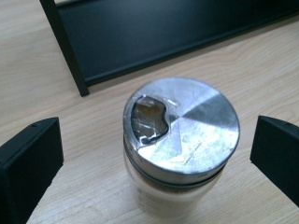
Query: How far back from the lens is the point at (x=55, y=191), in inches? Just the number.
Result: 5.5
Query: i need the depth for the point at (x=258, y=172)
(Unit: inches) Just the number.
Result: 6.1
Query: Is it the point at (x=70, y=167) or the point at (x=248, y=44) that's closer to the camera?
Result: point at (x=70, y=167)
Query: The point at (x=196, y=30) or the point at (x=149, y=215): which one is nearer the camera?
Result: point at (x=149, y=215)
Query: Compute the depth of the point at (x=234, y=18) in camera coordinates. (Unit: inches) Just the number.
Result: 10.6
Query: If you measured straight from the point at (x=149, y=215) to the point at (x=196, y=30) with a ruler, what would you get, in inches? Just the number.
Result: 8.4
